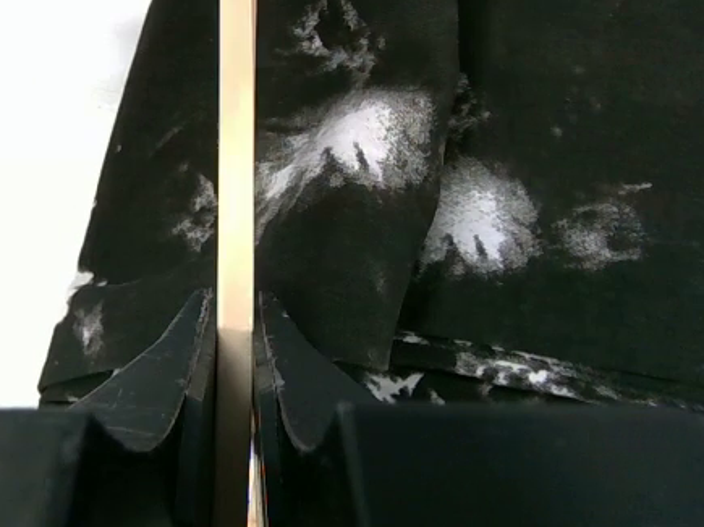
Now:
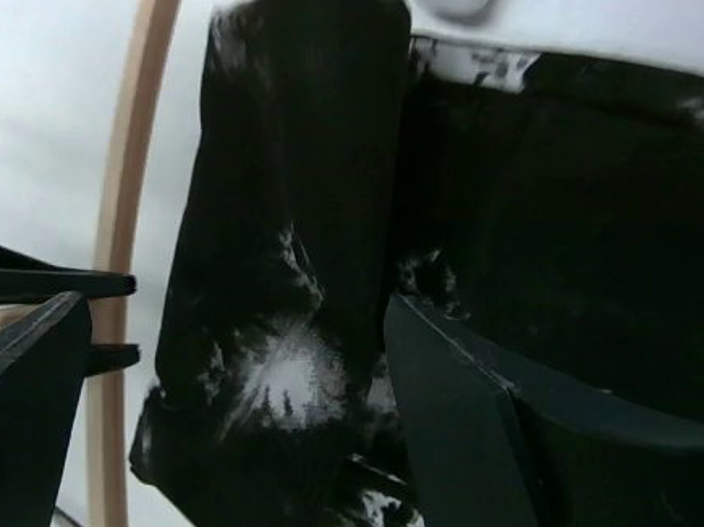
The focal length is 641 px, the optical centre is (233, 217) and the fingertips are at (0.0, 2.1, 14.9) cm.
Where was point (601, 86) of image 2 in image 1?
out of view
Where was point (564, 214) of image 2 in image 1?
[575, 1]
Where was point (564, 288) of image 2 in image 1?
[584, 79]
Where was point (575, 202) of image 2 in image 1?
out of view
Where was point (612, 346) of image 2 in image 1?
[643, 136]
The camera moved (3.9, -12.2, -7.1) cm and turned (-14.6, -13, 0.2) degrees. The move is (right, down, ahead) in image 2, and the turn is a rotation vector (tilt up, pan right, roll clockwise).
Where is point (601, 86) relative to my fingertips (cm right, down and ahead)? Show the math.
Match in image 1: out of view, so can't triangulate
Depth by eye ≈ 22.1 cm
Right of the camera = (x - centre x) * depth / focal length = (601 - 233) * 22.1 / 641 = 12.7 cm
Down from the camera = (y - centre y) * depth / focal length = (86 - 217) * 22.1 / 641 = -4.5 cm
Offset = (right, down, depth) - fingertips = (12.7, -4.5, 22.1) - (0.0, 2.1, 14.9) = (12.7, -6.6, 7.2) cm
Between the fingers? no
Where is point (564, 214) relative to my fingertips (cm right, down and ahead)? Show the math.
Match in image 1: (575, 1)
Lens distortion: small
Without the rotation = (575, 1) rotated by (14.6, 13, -0.2) degrees = (867, -271)
Disparity in y = -271 - 214 = -485 px
Pixels from centre = -271 - 217 = -488 px
Depth = (focal length * move down - pixels from centre * move ahead) / disparity = (641 * (-12.2) - (-488) * (-7.1)) / (-485) = (-7820.2 - 3464.8) / (-485) = -11285 / (-485) = 23.3 cm
Right of the camera = (x - centre x) * depth / focal length = (564 - 233) * 23.3 / 641 = 12.0 cm
Down from the camera = (y - centre y) * depth / focal length = (214 - 217) * 23.3 / 641 = -0.1 cm
Offset = (right, down, depth) - fingertips = (12.0, -0.1, 23.3) - (0.0, 2.1, 14.9) = (12.0, -2.2, 8.4) cm
Between the fingers? no
